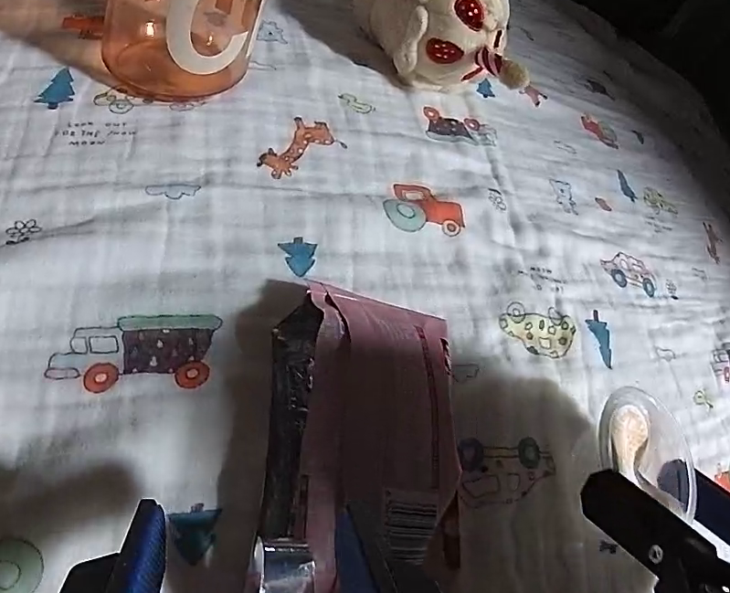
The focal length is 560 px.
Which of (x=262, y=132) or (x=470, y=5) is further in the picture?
(x=470, y=5)

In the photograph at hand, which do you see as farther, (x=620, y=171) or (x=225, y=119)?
(x=620, y=171)

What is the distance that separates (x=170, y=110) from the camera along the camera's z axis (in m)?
0.240

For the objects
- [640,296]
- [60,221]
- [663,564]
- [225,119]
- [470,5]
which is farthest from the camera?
[640,296]

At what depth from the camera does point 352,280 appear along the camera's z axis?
225mm

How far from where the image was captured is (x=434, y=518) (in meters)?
0.169

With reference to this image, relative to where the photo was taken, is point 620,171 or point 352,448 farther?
point 620,171

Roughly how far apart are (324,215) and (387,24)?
0.483 feet

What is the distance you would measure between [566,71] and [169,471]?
0.479 meters

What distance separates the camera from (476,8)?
0.283 meters

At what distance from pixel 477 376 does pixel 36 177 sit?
0.194 m

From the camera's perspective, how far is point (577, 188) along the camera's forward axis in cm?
34.9

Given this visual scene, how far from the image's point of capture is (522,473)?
0.210 m

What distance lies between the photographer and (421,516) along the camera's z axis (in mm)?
167

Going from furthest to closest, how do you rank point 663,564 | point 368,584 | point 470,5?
point 470,5 > point 663,564 > point 368,584

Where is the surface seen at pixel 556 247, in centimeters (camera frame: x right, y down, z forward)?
(10.7, -2.9, 30.0)

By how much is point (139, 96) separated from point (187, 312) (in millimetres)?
121

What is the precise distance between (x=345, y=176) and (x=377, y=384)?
0.375 ft

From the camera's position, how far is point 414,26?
28.9 centimetres

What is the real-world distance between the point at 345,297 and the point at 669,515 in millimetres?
132

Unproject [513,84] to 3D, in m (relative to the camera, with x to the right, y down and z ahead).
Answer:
(0.085, -0.116, 0.286)

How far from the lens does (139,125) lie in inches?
8.95

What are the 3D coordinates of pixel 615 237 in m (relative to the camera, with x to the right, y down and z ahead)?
(0.163, -0.042, 0.339)
